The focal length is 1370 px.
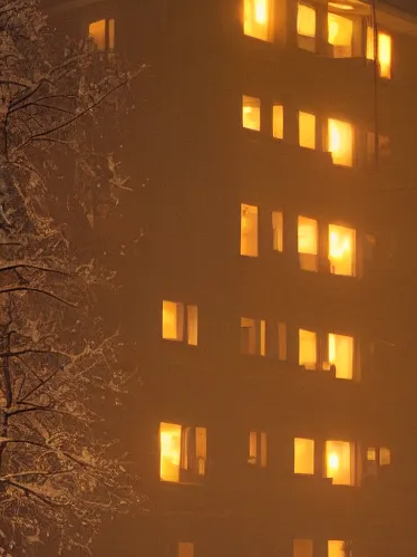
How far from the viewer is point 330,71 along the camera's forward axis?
1856 inches

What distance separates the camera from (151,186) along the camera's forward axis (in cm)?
4331

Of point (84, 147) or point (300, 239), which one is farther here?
point (300, 239)

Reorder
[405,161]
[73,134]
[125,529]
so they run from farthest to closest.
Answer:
[405,161] → [125,529] → [73,134]

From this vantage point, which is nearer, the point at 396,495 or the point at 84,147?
the point at 84,147

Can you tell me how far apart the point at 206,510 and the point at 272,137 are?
12361mm

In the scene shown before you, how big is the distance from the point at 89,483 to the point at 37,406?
141 centimetres

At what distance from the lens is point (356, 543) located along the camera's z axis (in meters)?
45.6

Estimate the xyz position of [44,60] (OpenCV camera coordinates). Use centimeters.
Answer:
(-261, -346, 2175)

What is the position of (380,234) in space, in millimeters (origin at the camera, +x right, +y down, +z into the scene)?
(6050, -1526, 48310)

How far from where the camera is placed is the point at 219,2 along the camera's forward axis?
4416 centimetres

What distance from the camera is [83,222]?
4061 cm

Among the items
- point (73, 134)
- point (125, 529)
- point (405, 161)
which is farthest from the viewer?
point (405, 161)

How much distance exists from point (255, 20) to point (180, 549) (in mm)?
17445

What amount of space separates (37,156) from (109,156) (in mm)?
2280

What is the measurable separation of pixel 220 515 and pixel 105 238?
9315mm

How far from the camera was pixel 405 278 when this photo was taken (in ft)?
160

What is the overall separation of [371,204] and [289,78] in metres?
5.49

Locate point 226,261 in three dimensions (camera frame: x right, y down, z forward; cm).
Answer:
(58, -53, 4355)

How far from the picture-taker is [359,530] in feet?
150

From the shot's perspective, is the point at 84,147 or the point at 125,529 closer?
the point at 84,147

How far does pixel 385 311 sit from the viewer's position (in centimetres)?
4789

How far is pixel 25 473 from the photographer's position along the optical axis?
19.9m
